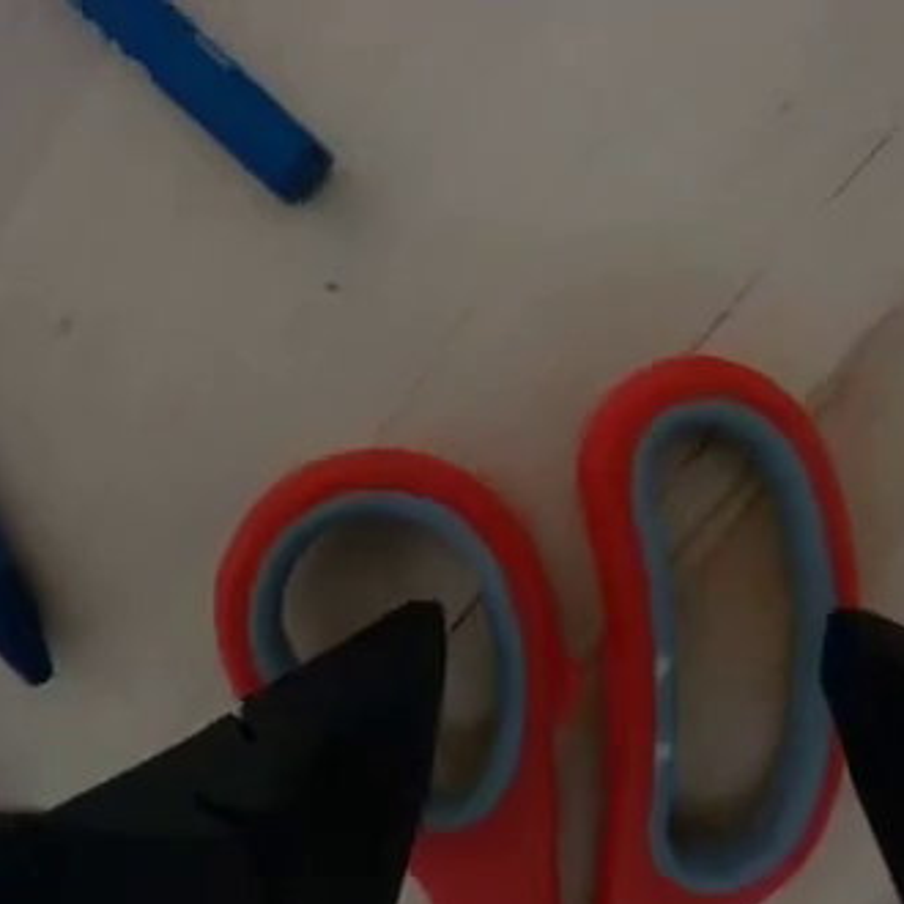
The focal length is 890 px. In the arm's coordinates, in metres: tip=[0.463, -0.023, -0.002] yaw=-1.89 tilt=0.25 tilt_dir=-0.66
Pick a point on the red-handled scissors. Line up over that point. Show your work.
Red-handled scissors: pixel (625, 686)
Going straight down, the gripper lands at: (652, 655)
Gap right in the image ≈ -0.003 m
Gap up in the image ≈ -0.003 m
Image right, in the arm's axes = (cos(yaw), sin(yaw)) = (cos(-1.89), sin(-1.89)) = (-0.314, -0.949)
Image up, in the arm's axes = (-sin(yaw), cos(yaw)) = (0.949, -0.314)
Move = gap right · image right + gap up · image up = -0.003 · (-0.314, -0.949) + (-0.003) · (0.949, -0.314) = (-0.002, 0.004) m
Target = tip + move = (0.463, -0.023) + (-0.002, 0.004) = (0.461, -0.019) m
Distance to move = √((-0.002)² + 0.004²) = 0.004 m
Lined up to begin with (within 0.02 m)? 0.004 < 0.02, so yes
